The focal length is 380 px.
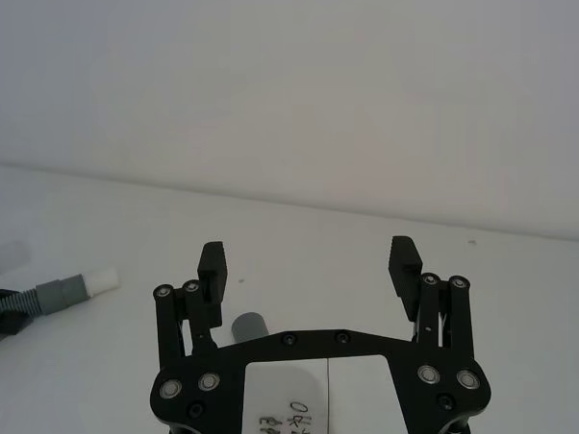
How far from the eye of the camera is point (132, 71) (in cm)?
43.5

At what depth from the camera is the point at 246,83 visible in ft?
1.37

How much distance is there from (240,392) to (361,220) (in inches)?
14.36

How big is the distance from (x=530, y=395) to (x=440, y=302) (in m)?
0.20

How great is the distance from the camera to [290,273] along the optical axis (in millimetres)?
373

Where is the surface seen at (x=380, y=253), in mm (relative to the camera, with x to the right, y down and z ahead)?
(97, 39, 404)

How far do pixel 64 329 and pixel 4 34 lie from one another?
36.1 centimetres

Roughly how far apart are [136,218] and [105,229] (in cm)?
3.5

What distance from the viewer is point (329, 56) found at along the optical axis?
0.38 m

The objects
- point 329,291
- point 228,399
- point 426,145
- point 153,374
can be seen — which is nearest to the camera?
point 228,399

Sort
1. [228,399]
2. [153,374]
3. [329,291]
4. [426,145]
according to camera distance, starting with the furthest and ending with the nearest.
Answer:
[426,145] → [329,291] → [153,374] → [228,399]

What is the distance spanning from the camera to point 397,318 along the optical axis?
1.087ft

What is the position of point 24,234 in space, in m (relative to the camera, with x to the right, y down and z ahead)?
(-0.284, 0.019, 0.406)

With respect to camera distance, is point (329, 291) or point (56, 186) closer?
point (329, 291)

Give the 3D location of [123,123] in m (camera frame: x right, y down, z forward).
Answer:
(-0.208, -0.118, 0.474)

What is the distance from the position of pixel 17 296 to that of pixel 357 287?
0.29m

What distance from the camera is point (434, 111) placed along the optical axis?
1.296 ft

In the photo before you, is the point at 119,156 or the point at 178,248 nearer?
the point at 178,248

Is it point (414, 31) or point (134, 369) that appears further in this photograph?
point (414, 31)

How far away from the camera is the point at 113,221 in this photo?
17.00 inches

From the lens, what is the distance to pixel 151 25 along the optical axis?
0.40 meters

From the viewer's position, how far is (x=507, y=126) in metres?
0.39

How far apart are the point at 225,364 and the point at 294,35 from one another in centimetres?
35.4
